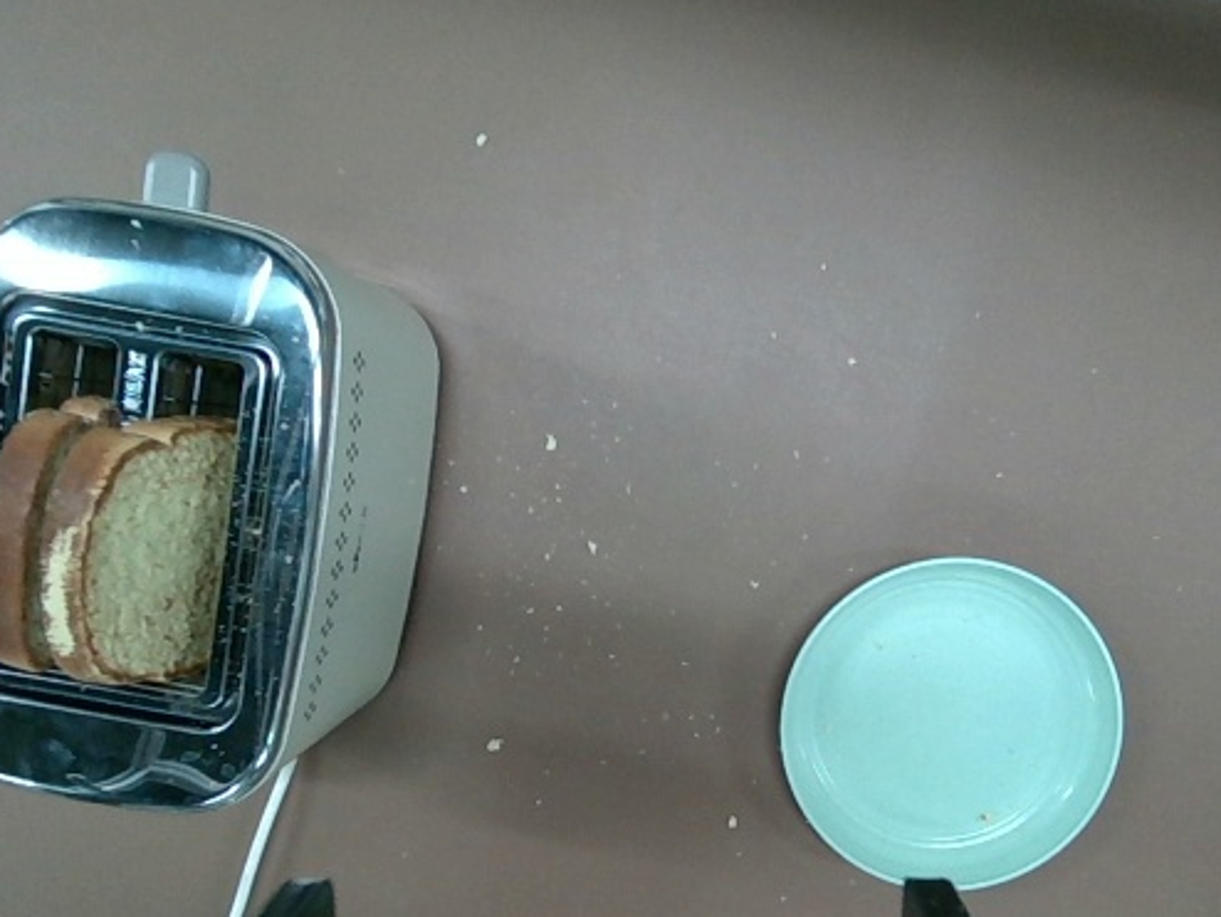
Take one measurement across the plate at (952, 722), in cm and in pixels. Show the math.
True size: about 19.9 cm
Edges: (782, 724), (1120, 724)
Size in the image = 1120 - 782 = 338 px
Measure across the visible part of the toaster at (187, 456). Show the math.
True size: about 24.5 cm
Edges: (140, 805), (220, 217)
Size in the image = sqrt((220 - 140)^2 + (805 - 217)^2) = 593 px
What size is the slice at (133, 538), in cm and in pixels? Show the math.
True size: about 10.0 cm
Edges: (116, 679), (148, 422)
Size in the image = sqrt((148 - 116)^2 + (679 - 422)^2) = 259 px
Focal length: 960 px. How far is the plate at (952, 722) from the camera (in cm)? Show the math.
Depth = focal length * true size / size in the image = 960 * 19.9 / 338 = 56.5 cm
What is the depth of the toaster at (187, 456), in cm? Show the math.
Depth = focal length * true size / size in the image = 960 * 24.5 / 593 = 39.7 cm
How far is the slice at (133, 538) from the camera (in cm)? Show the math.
Depth = focal length * true size / size in the image = 960 * 10.0 / 259 = 37.1 cm
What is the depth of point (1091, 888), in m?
0.585
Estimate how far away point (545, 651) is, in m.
0.574
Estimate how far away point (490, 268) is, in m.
0.554
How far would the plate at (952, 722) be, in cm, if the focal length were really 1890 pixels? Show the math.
Depth = focal length * true size / size in the image = 1890 * 19.9 / 338 = 111.3 cm
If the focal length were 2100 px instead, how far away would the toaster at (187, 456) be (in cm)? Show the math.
Depth = focal length * true size / size in the image = 2100 * 24.5 / 593 = 86.8 cm
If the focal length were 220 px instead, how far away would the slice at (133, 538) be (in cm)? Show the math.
Depth = focal length * true size / size in the image = 220 * 10.0 / 259 = 8.5 cm
